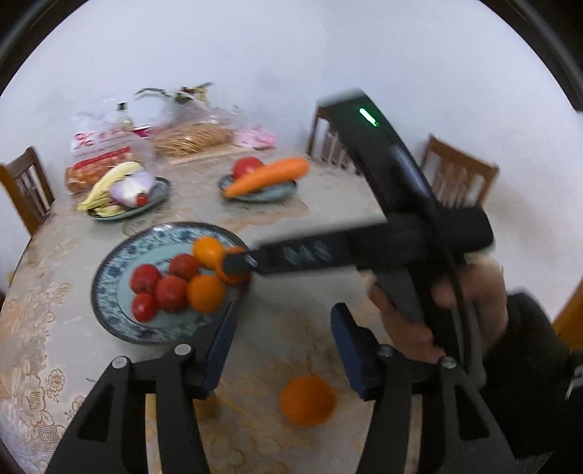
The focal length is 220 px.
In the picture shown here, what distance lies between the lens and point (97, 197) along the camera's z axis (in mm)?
276

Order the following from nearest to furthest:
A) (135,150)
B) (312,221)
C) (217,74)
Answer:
(312,221) → (135,150) → (217,74)

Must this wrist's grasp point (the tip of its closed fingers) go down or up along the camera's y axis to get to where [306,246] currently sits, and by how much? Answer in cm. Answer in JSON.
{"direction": "up", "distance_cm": 3.6}

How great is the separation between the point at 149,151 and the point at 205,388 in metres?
0.65

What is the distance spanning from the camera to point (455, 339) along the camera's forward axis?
9.8cm

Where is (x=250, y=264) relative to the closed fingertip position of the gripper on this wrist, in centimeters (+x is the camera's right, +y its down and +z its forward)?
(-2.0, -2.4, 1.7)

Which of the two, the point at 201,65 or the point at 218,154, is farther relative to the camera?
the point at 201,65

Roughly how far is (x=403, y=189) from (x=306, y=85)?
1.63 metres

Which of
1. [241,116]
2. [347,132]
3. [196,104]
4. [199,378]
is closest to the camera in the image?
[199,378]

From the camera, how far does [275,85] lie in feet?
3.75

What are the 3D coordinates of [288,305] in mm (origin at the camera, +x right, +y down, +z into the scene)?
(6, 53, 205)

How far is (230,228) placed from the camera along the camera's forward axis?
300 mm

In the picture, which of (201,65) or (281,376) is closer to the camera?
(281,376)

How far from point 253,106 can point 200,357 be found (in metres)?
1.42

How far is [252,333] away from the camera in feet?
0.58

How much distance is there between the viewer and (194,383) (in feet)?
0.21

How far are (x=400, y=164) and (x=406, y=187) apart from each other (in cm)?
1.1

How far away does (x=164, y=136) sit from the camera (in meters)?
0.59

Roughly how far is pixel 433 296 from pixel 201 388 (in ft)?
0.36

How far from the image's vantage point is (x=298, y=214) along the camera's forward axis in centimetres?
34.9

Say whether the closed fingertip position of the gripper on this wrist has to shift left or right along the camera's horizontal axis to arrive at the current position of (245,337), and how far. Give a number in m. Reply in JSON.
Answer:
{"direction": "left", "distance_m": 0.030}

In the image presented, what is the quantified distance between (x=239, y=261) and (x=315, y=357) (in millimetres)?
96

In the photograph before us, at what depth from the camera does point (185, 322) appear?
6.61 inches

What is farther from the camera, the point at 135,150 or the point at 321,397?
the point at 135,150

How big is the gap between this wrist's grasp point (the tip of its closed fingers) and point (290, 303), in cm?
7.8

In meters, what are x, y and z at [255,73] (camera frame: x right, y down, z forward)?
(-0.157, -1.053, 1.024)

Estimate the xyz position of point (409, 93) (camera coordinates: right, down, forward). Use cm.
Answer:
(69.9, -85.2, 84.5)
